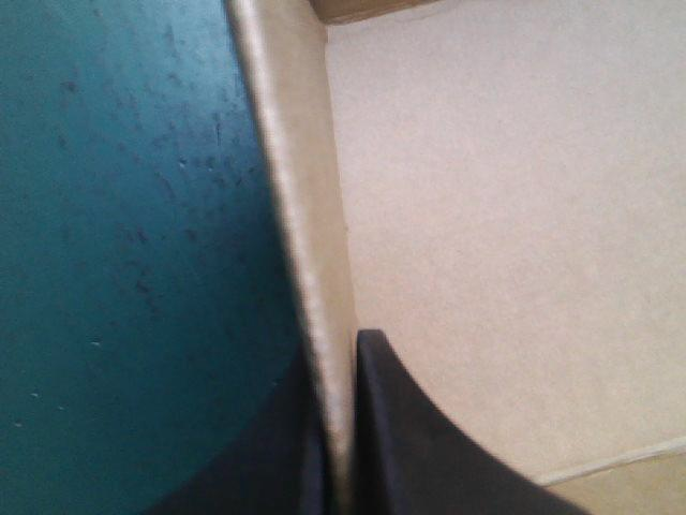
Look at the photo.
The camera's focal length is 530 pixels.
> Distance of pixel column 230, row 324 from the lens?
Approx. 20.3 centimetres.
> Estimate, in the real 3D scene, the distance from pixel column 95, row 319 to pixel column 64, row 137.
Approx. 6.7 centimetres.
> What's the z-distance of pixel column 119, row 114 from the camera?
Approx. 19.1 centimetres.
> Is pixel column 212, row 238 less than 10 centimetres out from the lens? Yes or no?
No.
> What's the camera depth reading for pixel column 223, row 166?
Approx. 19.7 centimetres.
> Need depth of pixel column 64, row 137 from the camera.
Approx. 19.0 centimetres.
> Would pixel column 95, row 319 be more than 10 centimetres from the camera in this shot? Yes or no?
Yes.
